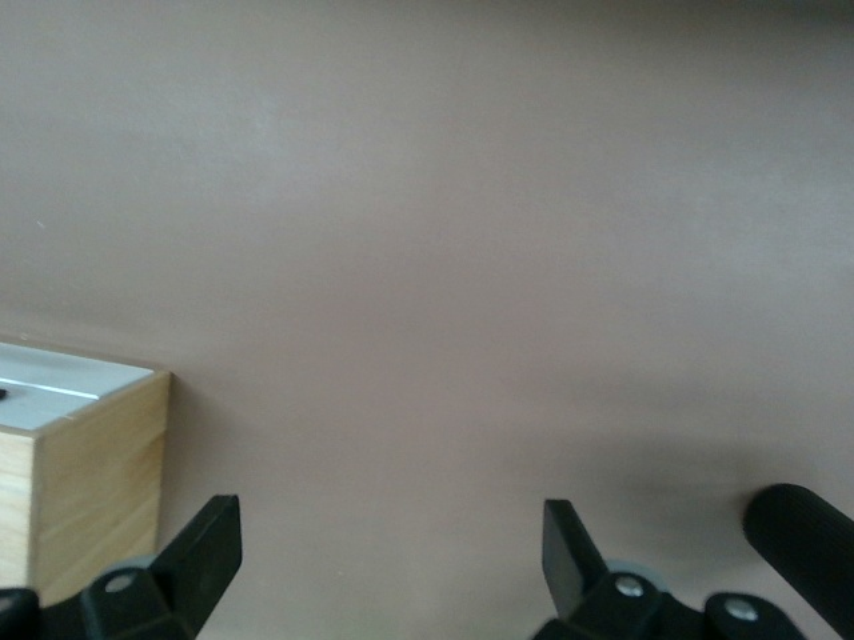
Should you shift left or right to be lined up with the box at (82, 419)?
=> The box at (82, 419)? left.
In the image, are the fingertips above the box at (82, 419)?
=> No.
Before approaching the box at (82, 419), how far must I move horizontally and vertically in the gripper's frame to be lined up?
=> Go 12.0 in left and 2.5 in down.
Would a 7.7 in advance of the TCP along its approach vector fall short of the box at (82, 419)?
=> Yes
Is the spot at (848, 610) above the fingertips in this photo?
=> No.
